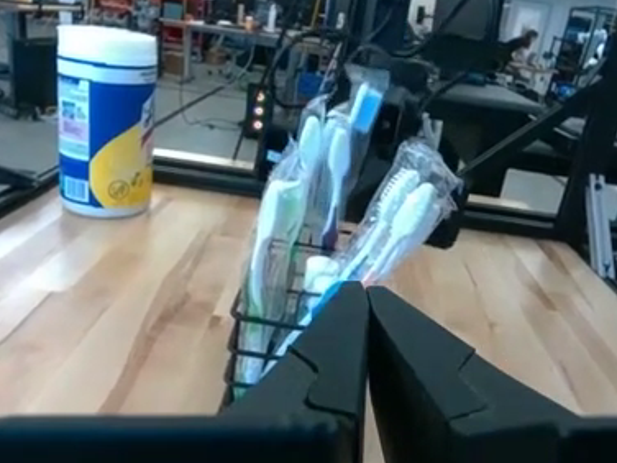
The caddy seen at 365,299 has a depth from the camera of 0.097 m.
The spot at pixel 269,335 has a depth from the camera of 0.331 m.
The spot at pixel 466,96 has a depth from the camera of 1.324 m.
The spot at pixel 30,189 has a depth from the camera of 0.695 m.
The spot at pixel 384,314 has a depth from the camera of 0.091 m.
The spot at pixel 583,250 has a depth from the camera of 0.831 m.
